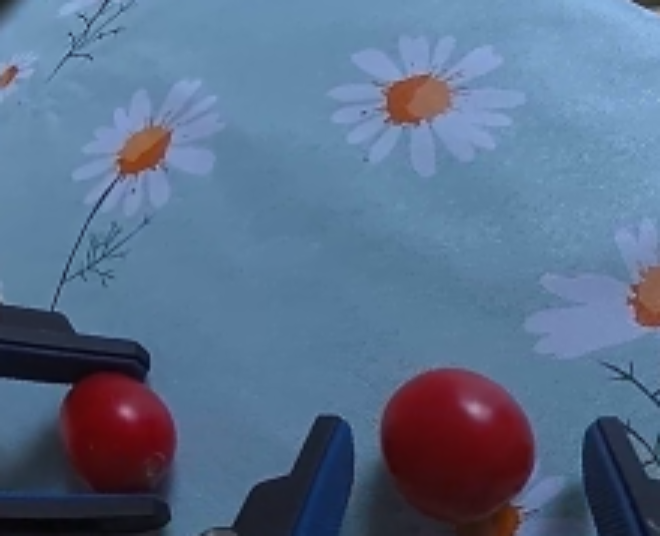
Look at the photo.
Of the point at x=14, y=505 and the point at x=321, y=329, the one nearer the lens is the point at x=14, y=505.
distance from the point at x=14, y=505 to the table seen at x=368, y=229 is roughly 11.5 cm
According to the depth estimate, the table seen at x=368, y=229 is 15.9 cm from the camera.
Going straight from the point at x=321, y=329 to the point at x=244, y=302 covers 2.4 cm.
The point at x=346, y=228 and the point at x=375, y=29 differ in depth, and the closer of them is the point at x=346, y=228.
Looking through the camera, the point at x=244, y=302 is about 15.8 cm away.
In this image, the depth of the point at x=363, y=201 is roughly 16.4 cm.
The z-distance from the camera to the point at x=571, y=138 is 15.8 cm.
